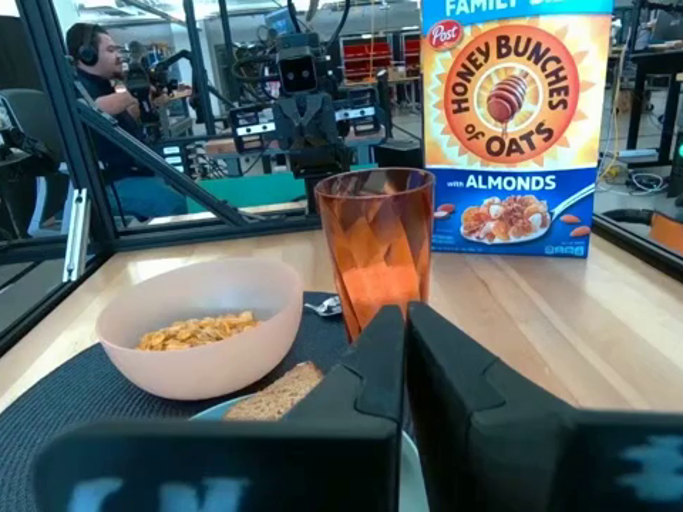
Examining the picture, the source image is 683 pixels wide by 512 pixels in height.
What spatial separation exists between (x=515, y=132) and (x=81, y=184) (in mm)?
626

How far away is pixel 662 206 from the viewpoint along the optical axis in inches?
78.16

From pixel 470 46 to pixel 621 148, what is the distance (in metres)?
4.156

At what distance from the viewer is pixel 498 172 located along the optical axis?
54.3 cm

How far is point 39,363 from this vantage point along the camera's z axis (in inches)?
18.18

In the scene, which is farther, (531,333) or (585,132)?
(585,132)

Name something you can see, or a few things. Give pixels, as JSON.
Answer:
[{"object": "person", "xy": [101, 57]}]

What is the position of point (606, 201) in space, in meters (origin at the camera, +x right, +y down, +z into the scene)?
(1.937, -0.400, 3.343)

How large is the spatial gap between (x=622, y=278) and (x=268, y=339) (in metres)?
0.389

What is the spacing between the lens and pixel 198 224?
0.799 meters

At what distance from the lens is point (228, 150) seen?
2.092 meters

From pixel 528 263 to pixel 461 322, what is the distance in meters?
0.161

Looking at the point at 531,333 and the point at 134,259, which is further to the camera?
the point at 134,259

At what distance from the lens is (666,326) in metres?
0.407

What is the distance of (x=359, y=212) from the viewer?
31.9 centimetres

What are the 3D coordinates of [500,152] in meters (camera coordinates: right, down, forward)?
(0.183, -0.119, 0.532)

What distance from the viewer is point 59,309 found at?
1.900 feet
